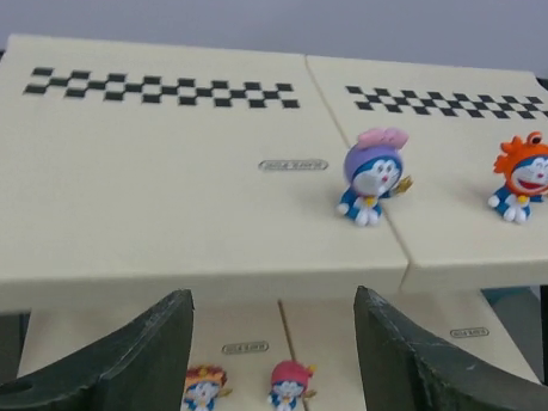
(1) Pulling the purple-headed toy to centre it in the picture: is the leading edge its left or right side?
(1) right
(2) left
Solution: 2
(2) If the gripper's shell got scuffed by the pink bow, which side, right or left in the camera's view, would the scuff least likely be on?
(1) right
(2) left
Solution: 2
